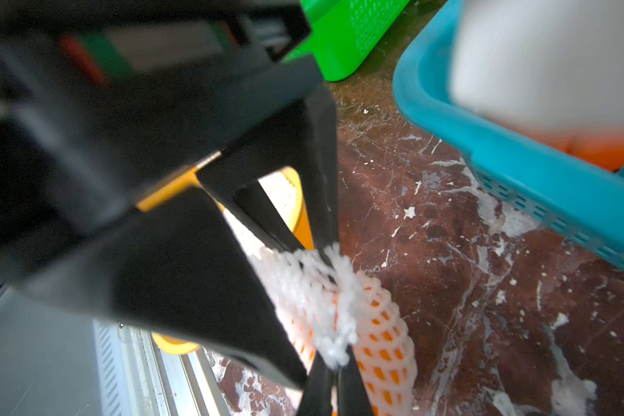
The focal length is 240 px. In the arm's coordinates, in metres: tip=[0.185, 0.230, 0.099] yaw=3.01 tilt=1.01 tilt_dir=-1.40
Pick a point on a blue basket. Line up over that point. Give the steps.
Blue basket: pixel (562, 189)
Where the gripper would land: (333, 350)
Gap right in the image ≈ 0.083 m
Gap up in the image ≈ 0.041 m
Image right, in the arm's axes = (cos(yaw), sin(yaw)) = (cos(3.01), sin(3.01)) = (-0.991, 0.131)
Image up, in the arm's axes = (-sin(yaw), cos(yaw)) = (-0.131, -0.991)
Move = gap right × image right + gap up × image up = 0.083 × (-0.991, 0.131) + 0.041 × (-0.131, -0.991) = (-0.088, -0.030) m
Target = tip + move = (0.185, 0.230) + (-0.088, -0.030) = (0.097, 0.200) m
Distance to move = √((-0.088)² + (-0.030)²) = 0.093 m
Lined up before moving (within 0.02 m)? 0.093 ≥ 0.02, so no
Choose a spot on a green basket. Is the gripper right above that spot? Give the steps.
Green basket: pixel (350, 24)
Where the gripper would land: (333, 350)
Gap right in the image ≈ 0.004 m
Gap up in the image ≈ 0.276 m
Image right, in the arm's axes = (cos(yaw), sin(yaw)) = (cos(3.01), sin(3.01)) = (-0.991, 0.131)
Image up, in the arm's axes = (-sin(yaw), cos(yaw)) = (-0.131, -0.991)
Move = gap right × image right + gap up × image up = 0.004 × (-0.991, 0.131) + 0.276 × (-0.131, -0.991) = (-0.040, -0.273) m
Target = tip + move = (0.185, 0.230) + (-0.040, -0.273) = (0.145, -0.043) m
Distance to move = √((-0.040)² + (-0.273)²) = 0.276 m
Lined up (within 0.02 m)? 0.276 ≥ 0.02, so no
